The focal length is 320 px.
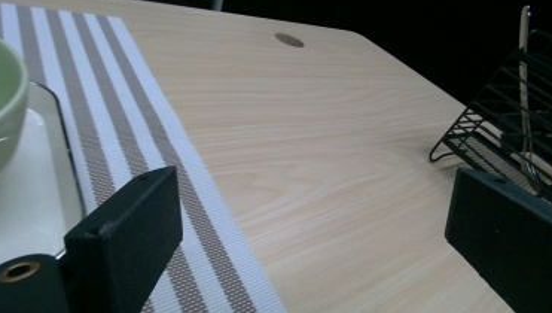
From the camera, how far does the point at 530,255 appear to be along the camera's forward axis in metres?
0.068

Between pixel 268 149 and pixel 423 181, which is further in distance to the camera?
pixel 423 181

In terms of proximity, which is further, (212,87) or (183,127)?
(212,87)

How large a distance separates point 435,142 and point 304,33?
300 mm

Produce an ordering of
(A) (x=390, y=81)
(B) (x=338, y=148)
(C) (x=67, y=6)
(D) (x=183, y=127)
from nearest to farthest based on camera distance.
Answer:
1. (D) (x=183, y=127)
2. (B) (x=338, y=148)
3. (C) (x=67, y=6)
4. (A) (x=390, y=81)

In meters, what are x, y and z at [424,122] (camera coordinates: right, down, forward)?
(0.202, -0.045, 0.430)

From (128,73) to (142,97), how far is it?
0.127 feet

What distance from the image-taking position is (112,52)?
312mm

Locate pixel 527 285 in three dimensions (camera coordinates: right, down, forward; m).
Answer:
(0.055, 0.028, 0.068)

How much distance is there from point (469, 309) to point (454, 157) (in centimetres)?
21.4

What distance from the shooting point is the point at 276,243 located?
200mm

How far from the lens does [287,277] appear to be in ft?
0.603

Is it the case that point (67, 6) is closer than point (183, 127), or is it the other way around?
point (183, 127)

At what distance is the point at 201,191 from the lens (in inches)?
8.39

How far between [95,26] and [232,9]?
7.192 ft

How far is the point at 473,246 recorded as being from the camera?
8.4 centimetres

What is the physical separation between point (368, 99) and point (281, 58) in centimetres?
12.9

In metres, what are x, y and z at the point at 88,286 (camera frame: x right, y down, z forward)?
(-0.036, 0.025, 0.062)

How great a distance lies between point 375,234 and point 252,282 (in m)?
0.105

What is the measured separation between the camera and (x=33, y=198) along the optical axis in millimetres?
171

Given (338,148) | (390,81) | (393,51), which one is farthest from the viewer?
(393,51)

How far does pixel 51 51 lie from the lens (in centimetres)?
28.2

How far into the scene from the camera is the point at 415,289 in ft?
0.673
